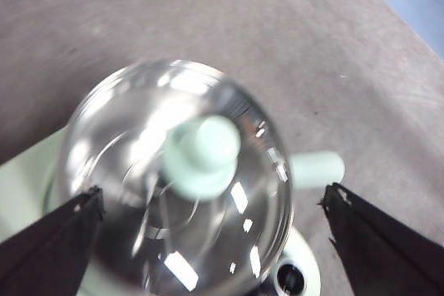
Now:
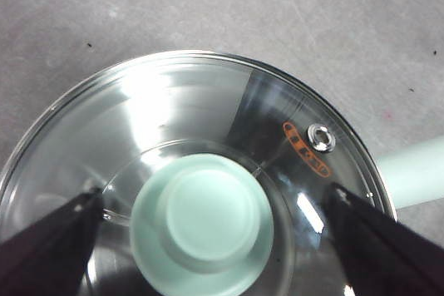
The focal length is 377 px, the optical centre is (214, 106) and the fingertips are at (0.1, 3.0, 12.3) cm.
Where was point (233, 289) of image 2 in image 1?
[217, 188]
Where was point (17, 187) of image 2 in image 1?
[89, 120]
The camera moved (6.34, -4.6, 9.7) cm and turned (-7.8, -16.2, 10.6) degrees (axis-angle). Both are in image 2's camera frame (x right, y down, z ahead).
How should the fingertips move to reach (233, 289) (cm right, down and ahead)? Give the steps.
Same point in image 1: (217, 188)
Lens distortion: small
Corrected for the turn = (217, 188) rotated by (7.8, 16.2, -10.6) degrees = (336, 126)
Parallax in y = 126 - 289 = -163 px
Pixels from centre = 126 - 106 = 20 px
Depth = (focal length * move down - pixels from centre * move ahead) / parallax = (377 * (-4.6) - 20 * 9.7) / (-163) = (-1734.2 - 194) / (-163) = -1928.2 / (-163) = 11.8 cm
Right of the camera = (x - centre x) * depth / focal length = (233 - 214) * 11.8 / 377 = 0.6 cm
Down from the camera = (y - centre y) * depth / focal length = (289 - 106) * 11.8 / 377 = 5.7 cm
Offset = (right, down, depth) - fingertips = (0.6, 5.7, 11.8) - (0.1, 3.0, 12.3) = (0.5, 2.7, -0.5) cm
Would the fingertips close on that exact spot? no
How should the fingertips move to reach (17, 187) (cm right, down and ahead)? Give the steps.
Same point in image 1: (89, 120)
Lens distortion: small
Corrected for the turn = (89, 120) rotated by (7.8, 16.2, -10.6) degrees = (199, 81)
Parallax in x = 199 - 17 = 182 px
Pixels from centre = 199 - 214 = -15 px
Depth = (focal length * move right - pixels from centre * move ahead) / parallax = (377 * 6.34 - (-15) * 9.7) / 182 = (2390.18 - (-145.5)) / 182 = 2535.68 / 182 = 13.9 cm
Right of the camera = (x - centre x) * depth / focal length = (17 - 214) * 13.9 / 377 = -7.3 cm
Down from the camera = (y - centre y) * depth / focal length = (187 - 106) * 13.9 / 377 = 3.0 cm
Offset = (right, down, depth) - fingertips = (-7.3, 3.0, 13.9) - (0.1, 3.0, 12.3) = (-7.4, 0.0, 1.6) cm
Would the fingertips close on that exact spot? no
